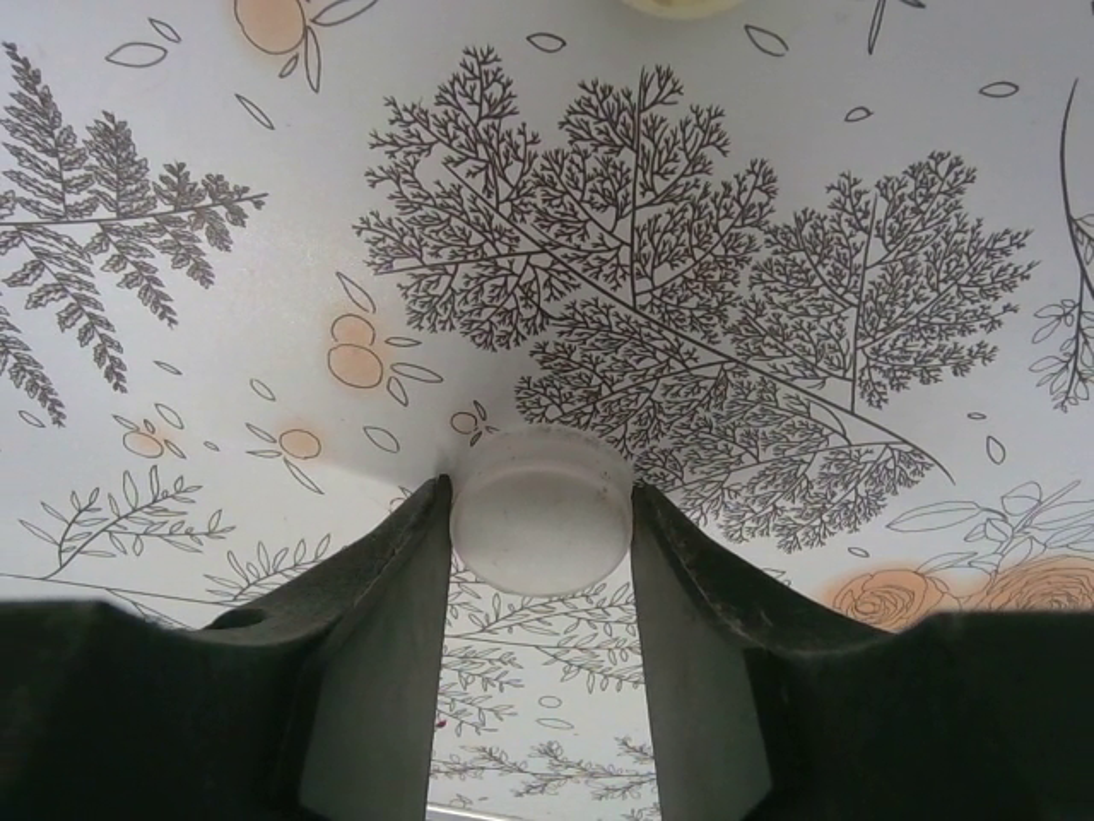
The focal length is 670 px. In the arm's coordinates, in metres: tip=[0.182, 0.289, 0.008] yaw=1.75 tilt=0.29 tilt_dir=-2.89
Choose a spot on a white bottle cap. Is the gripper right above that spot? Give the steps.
White bottle cap: pixel (544, 534)
Where the gripper would land: (542, 494)
Offset right in the image: about 0.001 m
Offset up in the image: about 0.001 m
Image right, in the arm's axes = (cos(yaw), sin(yaw)) = (cos(1.75), sin(1.75)) = (-0.178, 0.984)
Image up, in the arm's axes = (-sin(yaw), cos(yaw)) = (-0.984, -0.178)
Move = offset right * image right + offset up * image up = 0.001 * (-0.178, 0.984) + 0.001 * (-0.984, -0.178) = (-0.001, 0.001) m
New position = tip + move = (0.182, 0.289) + (-0.001, 0.001) = (0.181, 0.290) m
Length of the move = sqrt((-0.001)^2 + 0.001^2) = 0.001 m
Lined up (within 0.02 m)? 0.001 < 0.02, so yes
